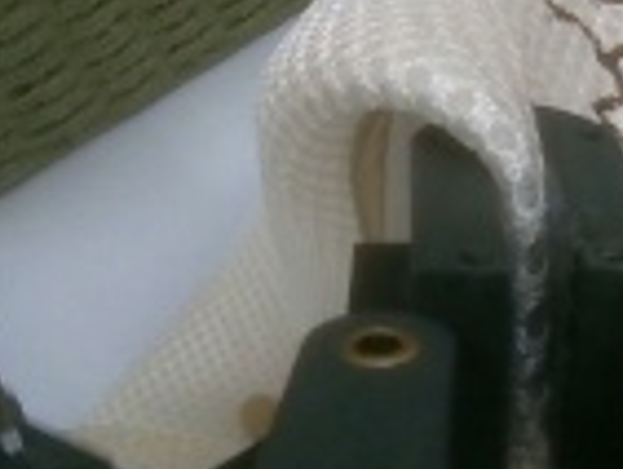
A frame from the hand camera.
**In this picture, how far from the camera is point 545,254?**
About 8.7 centimeters.

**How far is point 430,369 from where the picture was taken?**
About 6.9 centimeters.

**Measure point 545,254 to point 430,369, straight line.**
About 2.4 centimeters.

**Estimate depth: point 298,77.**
About 12.2 centimeters.

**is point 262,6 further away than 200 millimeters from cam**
Yes.

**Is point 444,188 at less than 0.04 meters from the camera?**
No.

